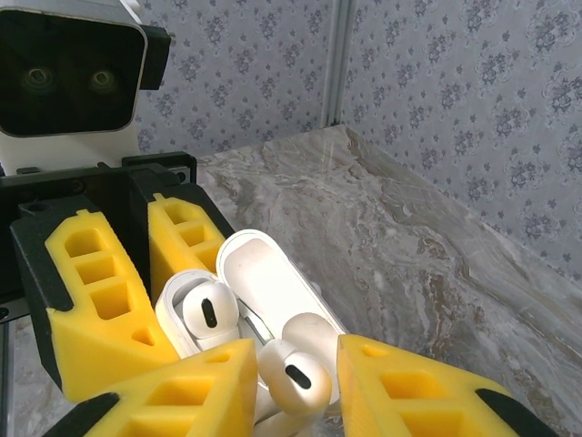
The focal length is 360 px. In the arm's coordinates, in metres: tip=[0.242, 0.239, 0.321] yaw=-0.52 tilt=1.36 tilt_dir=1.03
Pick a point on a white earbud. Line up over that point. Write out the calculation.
White earbud: at (209, 307)
Spot straight below the gripper: (296, 353)
Offset right in the picture: about -0.024 m
Offset up in the picture: about 0.009 m
Picture right, in the arm's axes = (cos(yaw), sin(yaw)) = (cos(-0.52), sin(-0.52)) = (0.868, -0.497)
Picture up, in the arm's axes = (-sin(yaw), cos(yaw)) = (0.497, 0.868)
Move = offset right * picture right + offset up * picture up = -0.024 * (0.868, -0.497) + 0.009 * (0.497, 0.868) = (-0.016, 0.020) m
New position = tip + move = (0.242, 0.239) + (-0.016, 0.020) = (0.226, 0.259) m
Distance to move = sqrt((-0.016)^2 + 0.020^2) = 0.026 m
Lined up before moving (within 0.02 m)? 0.026 >= 0.02, so no
